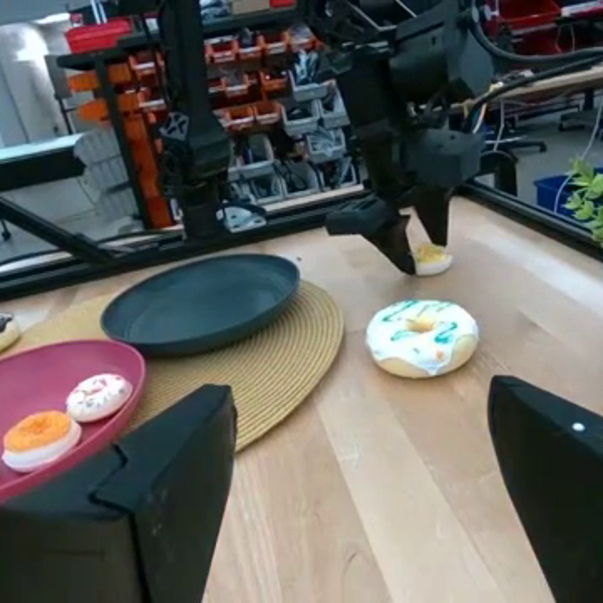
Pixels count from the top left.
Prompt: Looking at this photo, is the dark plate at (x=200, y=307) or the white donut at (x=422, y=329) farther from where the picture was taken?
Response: the dark plate

